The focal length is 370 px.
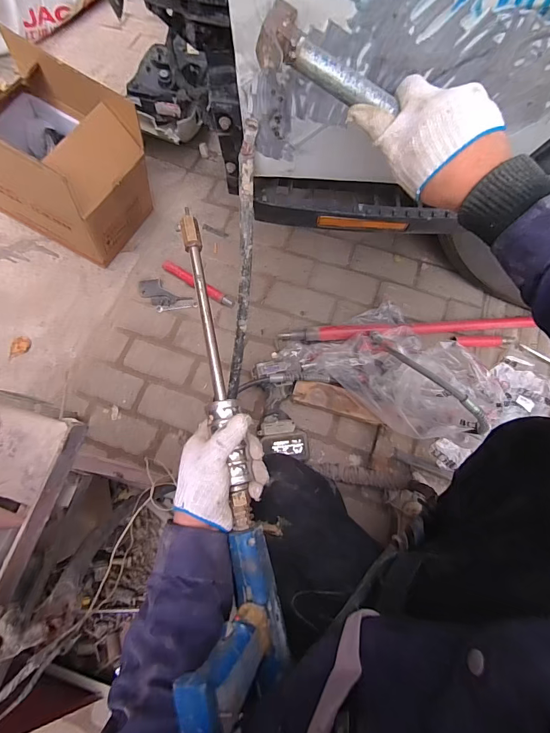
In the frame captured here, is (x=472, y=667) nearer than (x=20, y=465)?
Yes

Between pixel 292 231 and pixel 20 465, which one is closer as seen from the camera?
pixel 20 465

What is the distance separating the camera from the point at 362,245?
109.5 cm

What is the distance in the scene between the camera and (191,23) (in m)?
0.429

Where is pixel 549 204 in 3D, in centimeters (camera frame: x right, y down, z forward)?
(22.9, -13.5, 30.4)

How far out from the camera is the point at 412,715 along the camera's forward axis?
0.244m

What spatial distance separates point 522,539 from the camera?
42.0 centimetres

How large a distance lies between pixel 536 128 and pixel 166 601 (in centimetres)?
68.3

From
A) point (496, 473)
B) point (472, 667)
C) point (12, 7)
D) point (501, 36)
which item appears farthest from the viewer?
point (12, 7)

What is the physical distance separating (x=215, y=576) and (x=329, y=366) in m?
0.620

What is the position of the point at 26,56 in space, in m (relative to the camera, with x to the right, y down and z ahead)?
(-0.565, -0.707, 0.833)

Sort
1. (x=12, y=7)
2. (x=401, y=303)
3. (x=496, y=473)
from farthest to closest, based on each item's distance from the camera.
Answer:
(x=12, y=7), (x=401, y=303), (x=496, y=473)

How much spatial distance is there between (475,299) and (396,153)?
0.779 meters

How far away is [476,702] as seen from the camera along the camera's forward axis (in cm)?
22.3

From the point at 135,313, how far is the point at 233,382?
0.485 m

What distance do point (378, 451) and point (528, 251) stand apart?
0.618 m

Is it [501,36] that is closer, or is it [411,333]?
[501,36]

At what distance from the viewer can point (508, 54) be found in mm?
378

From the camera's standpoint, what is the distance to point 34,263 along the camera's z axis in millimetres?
1040

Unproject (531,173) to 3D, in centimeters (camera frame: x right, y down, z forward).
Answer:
(22.8, -17.2, 32.6)

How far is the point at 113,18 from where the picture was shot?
1.435 metres

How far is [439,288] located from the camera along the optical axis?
3.390 feet

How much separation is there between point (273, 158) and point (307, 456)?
59.1 cm
